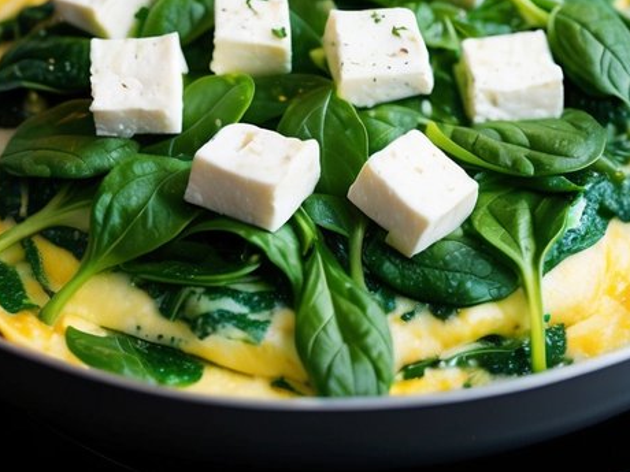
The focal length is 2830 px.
0.011 m of clearance, enough for the white feta cheese cube seen at [254, 174]? no
What width must the gripper clear to close on the green herb leaf seen at [526, 245]? Answer in a sentence. In reality, the green herb leaf seen at [526, 245] is 0.023 m wide.
the depth at the green herb leaf seen at [526, 245]? Answer in a sentence. Relative to the camera, the green herb leaf seen at [526, 245] sits at a depth of 0.696 m.
How far apart are the yellow cooked egg seen at [330, 260] and the green herb leaf seen at [526, 245] in real space, point to point? Answer in a sentence. Going straight from the yellow cooked egg seen at [330, 260] to the green herb leaf seen at [526, 245] covers 0.049 m.
